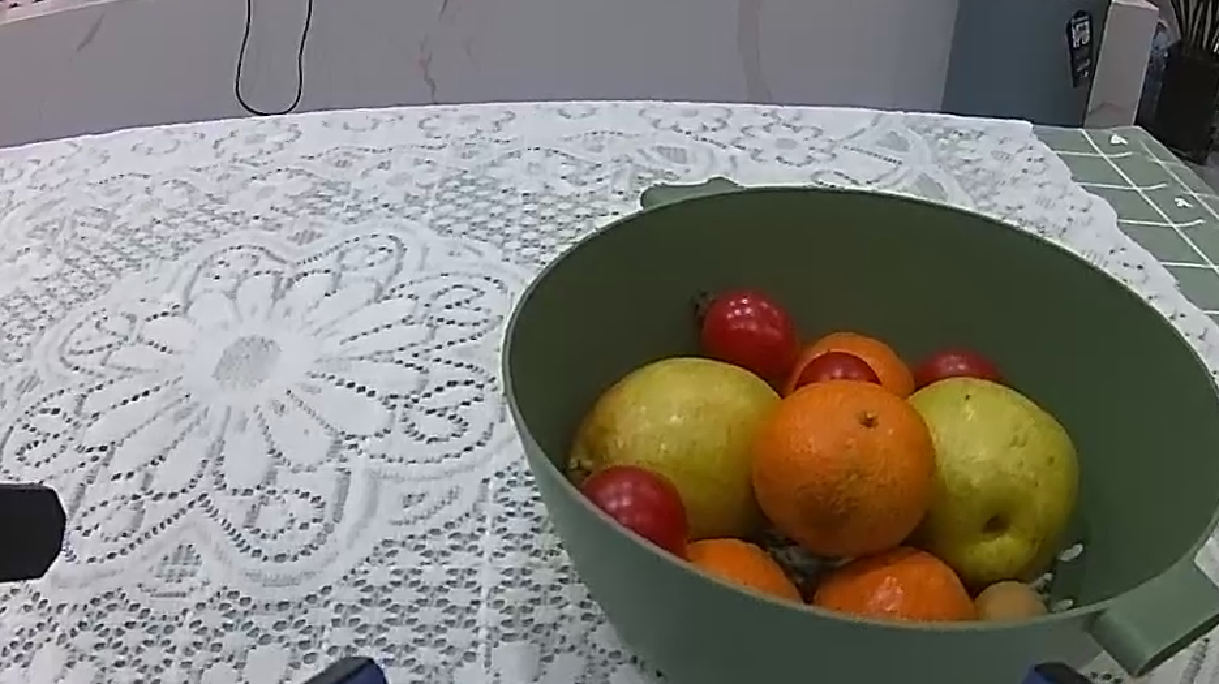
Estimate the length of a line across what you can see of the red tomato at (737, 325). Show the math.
Actual size ≈ 3.3 cm
Edge pixels: (701, 312), (797, 348)
Size in the image = √((797 - 701)² + (348 - 312)²) = 103 px
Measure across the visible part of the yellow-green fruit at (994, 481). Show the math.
Actual size ≈ 5.7 cm
Edge pixels: (993, 382), (997, 582)
Size in the image = √((997 - 993)² + (582 - 382)²) = 200 px
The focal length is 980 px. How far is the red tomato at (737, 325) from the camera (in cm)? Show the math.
Distance = focal length × actual size / size in the image = 980 × 3.3 / 103 = 31.4 cm
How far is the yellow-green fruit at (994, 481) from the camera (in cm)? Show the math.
Distance = focal length × actual size / size in the image = 980 × 5.7 / 200 = 27.9 cm
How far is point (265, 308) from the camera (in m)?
0.40
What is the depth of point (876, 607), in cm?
23.5
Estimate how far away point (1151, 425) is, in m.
0.27
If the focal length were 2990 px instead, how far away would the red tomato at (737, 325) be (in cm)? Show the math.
Distance = focal length × actual size / size in the image = 2990 × 3.3 / 103 = 95.8 cm
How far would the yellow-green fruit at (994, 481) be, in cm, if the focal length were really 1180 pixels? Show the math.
Distance = focal length × actual size / size in the image = 1180 × 5.7 / 200 = 33.6 cm
